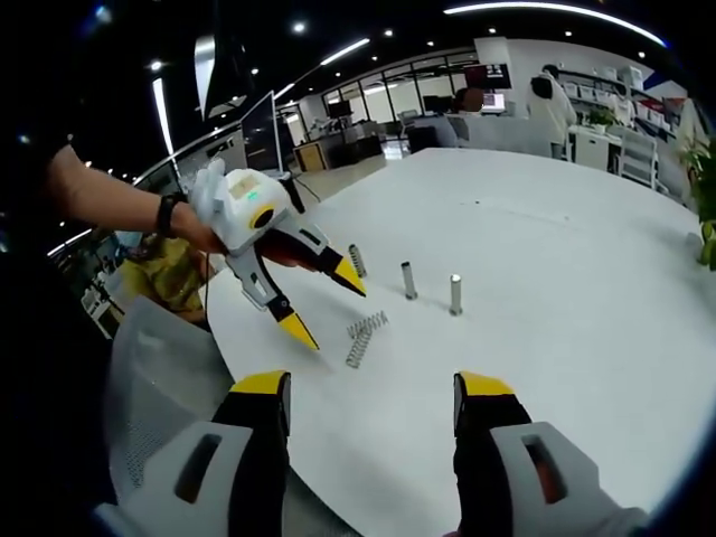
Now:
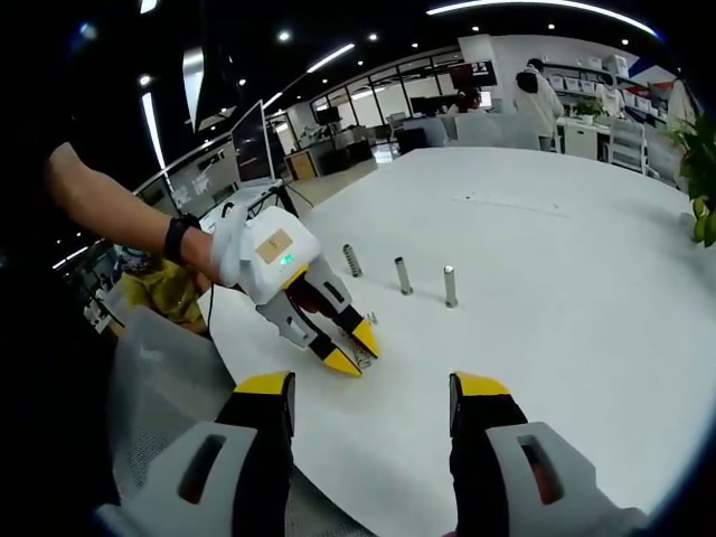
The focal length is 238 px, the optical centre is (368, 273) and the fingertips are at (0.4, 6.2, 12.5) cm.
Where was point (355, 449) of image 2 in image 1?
[349, 449]
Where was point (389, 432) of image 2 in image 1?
[387, 433]
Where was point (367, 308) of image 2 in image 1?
[371, 309]
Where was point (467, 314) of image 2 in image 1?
[470, 322]
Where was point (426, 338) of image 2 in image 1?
[429, 345]
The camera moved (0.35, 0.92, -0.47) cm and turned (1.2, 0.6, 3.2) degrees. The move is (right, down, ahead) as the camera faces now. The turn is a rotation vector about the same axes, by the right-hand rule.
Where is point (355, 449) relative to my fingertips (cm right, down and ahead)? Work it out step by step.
Same point in image 1: (349, 449)
Lens distortion: too large to triangulate
Depth ≈ 18.4 cm
Right of the camera ≈ -1.3 cm
Down from the camera ≈ 17.1 cm
From the fingertips = (right, down, depth) − fingertips = (-1.3, 17.1, 18.4) − (0.4, 6.2, 12.5) = (-1.7, 10.9, 5.9) cm
Between the fingers? no
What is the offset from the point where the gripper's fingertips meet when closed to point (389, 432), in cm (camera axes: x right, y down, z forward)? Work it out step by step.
Same point in image 1: (387, 433)
Lens distortion: too large to triangulate
Depth ≈ 19.1 cm
Right of the camera ≈ 2.1 cm
Down from the camera ≈ 15.3 cm
From the fingertips = (right, down, depth) − fingertips = (2.1, 15.3, 19.1) − (0.4, 6.2, 12.5) = (1.7, 9.1, 6.6) cm
Between the fingers? no
